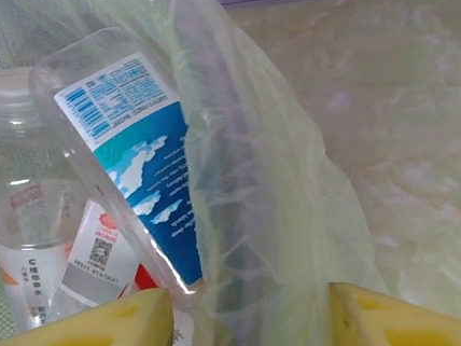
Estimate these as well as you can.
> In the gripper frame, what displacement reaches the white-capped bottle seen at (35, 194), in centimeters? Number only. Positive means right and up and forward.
-11.4, -5.0, 12.6
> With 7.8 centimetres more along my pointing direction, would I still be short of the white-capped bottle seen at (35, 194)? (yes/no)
Yes
